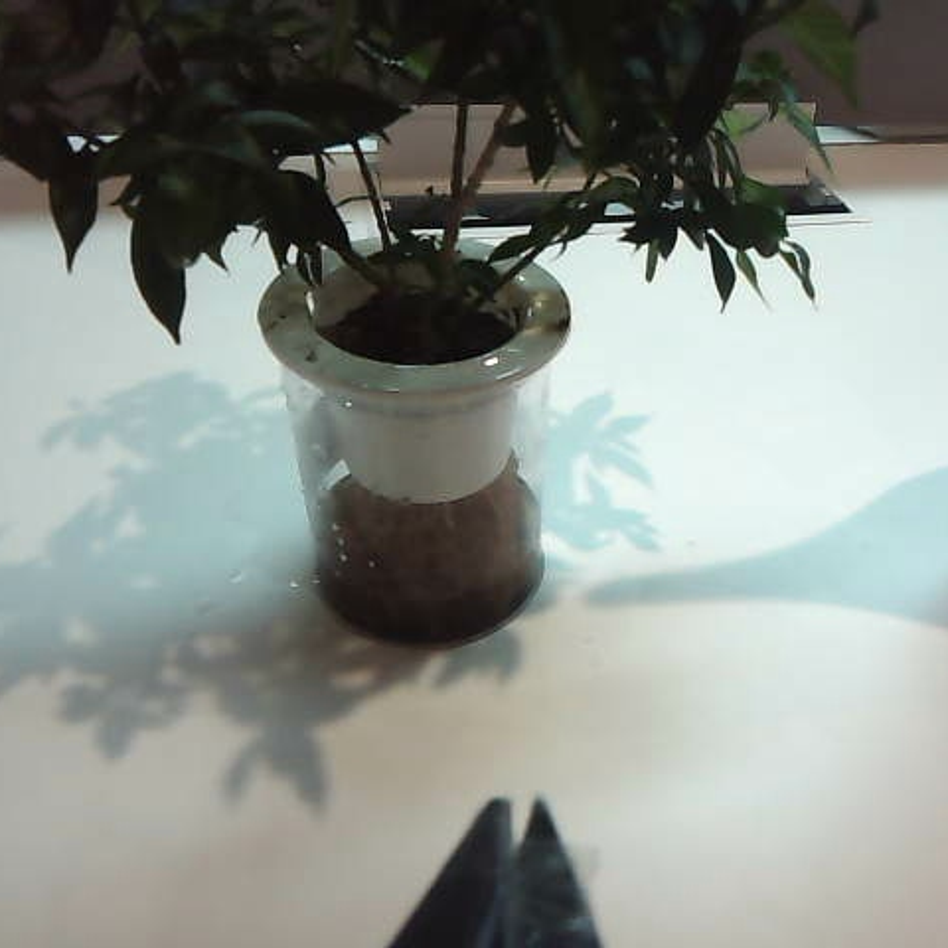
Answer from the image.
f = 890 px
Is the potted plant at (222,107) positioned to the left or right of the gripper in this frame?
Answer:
I'm going with left.
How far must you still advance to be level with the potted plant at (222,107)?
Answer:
146 millimetres from the fingertips.
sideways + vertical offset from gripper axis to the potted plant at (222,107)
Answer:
Shift 76 millimetres to the left and 54 millimetres up.
